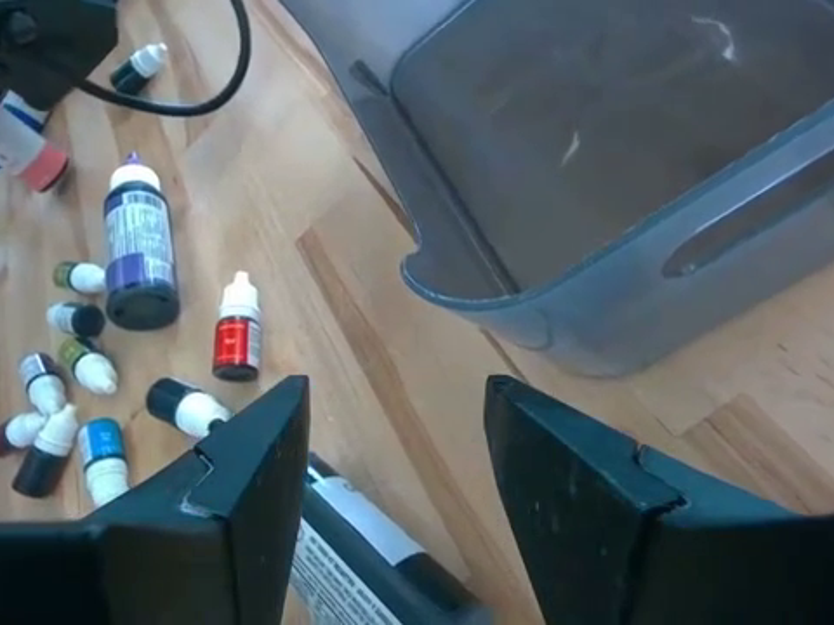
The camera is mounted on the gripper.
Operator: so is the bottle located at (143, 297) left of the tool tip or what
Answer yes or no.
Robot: Yes.
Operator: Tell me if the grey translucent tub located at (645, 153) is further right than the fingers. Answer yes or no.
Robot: Yes.
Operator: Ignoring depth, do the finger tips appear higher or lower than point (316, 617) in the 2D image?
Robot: Higher.
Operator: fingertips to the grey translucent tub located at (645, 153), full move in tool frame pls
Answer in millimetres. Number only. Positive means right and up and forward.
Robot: [81, 39, 88]
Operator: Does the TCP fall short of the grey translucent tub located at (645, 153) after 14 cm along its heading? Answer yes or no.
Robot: No.
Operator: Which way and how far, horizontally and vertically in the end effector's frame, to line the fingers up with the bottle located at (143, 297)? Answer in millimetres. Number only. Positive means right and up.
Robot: [-113, -34]
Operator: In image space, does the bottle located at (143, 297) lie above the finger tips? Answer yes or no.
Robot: Yes.
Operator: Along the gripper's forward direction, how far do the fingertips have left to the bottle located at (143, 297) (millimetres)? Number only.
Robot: 159
